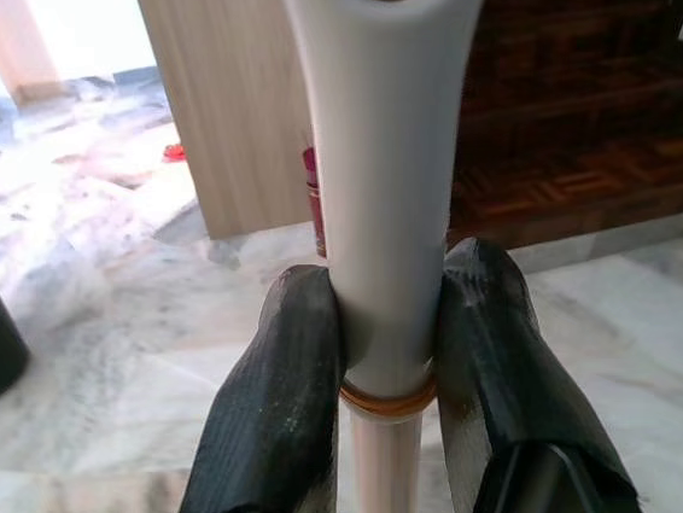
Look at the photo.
Q1. How far is the spot at (244, 80) from me, looking through this camera? [mm] A rough figure will do.
A1. 1171 millimetres

Q2. How far is the broom handle seen at (384, 199) from me, looking through this camera? [mm] A rough figure will do.
A2. 70 millimetres

Q3. How far is the spot at (227, 25) from me, looking through this camera? [mm] A rough figure will do.
A3. 1091 millimetres

Q4. How far is the spot at (385, 194) from me, looking through this camera? [mm] A rough figure will do.
A4. 70 millimetres

